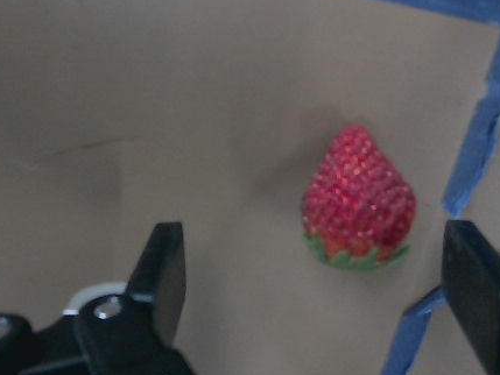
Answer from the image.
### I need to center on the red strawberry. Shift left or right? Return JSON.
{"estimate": "right"}

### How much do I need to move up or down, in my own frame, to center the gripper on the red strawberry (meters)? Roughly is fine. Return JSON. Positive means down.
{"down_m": -0.02}

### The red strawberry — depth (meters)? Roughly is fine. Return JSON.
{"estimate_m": 0.14}

